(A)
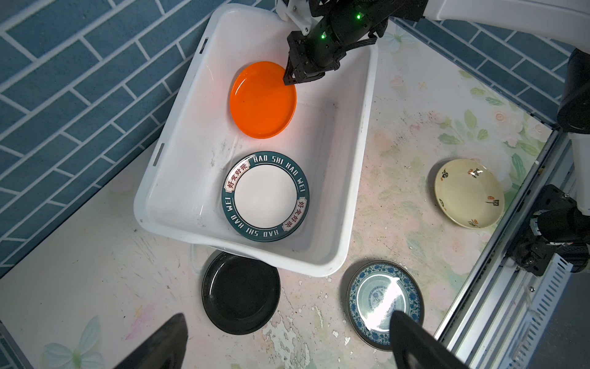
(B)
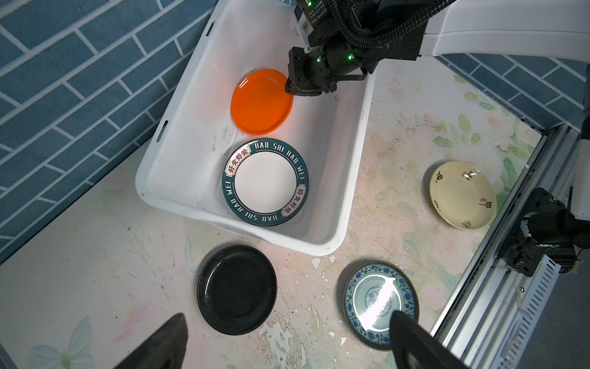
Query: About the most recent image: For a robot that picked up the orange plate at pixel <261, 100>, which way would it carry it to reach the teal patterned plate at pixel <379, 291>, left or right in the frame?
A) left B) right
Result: B) right
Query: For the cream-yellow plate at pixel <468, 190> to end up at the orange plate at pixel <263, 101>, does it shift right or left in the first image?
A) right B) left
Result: B) left
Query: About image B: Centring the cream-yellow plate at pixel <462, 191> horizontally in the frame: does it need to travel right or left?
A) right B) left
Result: B) left
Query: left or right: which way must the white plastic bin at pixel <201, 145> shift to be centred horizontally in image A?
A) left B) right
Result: B) right
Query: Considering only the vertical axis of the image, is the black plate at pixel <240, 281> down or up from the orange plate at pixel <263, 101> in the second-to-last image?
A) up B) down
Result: B) down
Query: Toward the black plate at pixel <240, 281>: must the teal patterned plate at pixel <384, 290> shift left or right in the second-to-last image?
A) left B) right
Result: A) left
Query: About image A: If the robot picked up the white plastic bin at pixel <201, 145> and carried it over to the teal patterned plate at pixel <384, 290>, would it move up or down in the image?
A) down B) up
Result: A) down
